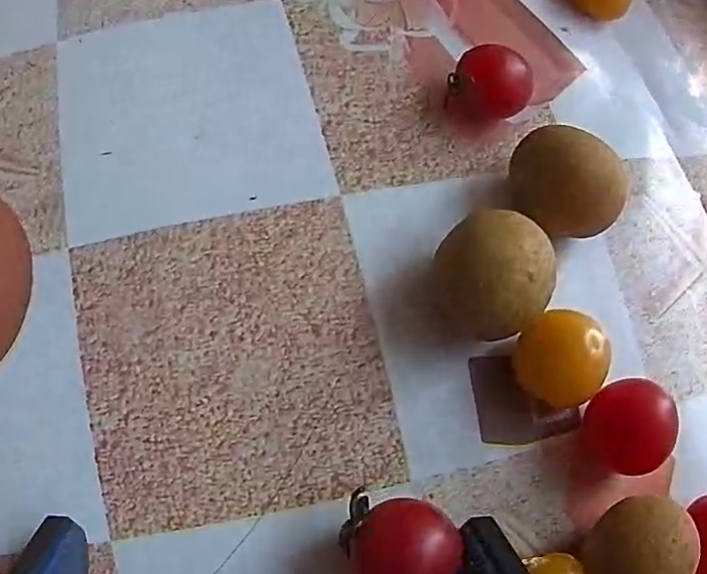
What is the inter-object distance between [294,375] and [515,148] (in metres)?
0.071

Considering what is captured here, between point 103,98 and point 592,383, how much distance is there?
0.428ft

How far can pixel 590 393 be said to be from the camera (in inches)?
4.66

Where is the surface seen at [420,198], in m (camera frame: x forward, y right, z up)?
(0.141, 0.016, 0.021)

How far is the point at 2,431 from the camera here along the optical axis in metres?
0.111

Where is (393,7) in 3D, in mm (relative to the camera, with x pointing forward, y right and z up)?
(160, 13, 79)

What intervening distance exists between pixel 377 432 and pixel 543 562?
4.4 centimetres

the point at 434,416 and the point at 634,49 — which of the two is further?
the point at 634,49

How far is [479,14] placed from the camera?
16.3cm

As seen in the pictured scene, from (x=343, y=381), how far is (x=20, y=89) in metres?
0.112

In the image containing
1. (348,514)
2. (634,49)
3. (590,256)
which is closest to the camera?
(348,514)

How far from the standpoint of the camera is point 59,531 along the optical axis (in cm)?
9.2

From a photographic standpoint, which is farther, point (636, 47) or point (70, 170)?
point (636, 47)

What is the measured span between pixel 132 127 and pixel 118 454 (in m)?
0.077

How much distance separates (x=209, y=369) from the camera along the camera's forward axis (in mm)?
121

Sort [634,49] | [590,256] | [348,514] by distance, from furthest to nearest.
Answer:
1. [634,49]
2. [590,256]
3. [348,514]

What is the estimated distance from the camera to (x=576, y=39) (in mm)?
166

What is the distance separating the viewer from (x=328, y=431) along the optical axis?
0.121m

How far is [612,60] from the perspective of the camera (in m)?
0.166

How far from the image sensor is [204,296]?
0.126 meters

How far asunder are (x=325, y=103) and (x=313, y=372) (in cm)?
6.6

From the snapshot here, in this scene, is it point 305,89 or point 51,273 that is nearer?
point 51,273

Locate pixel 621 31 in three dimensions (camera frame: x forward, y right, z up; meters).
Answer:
(0.171, 0.087, 0.083)
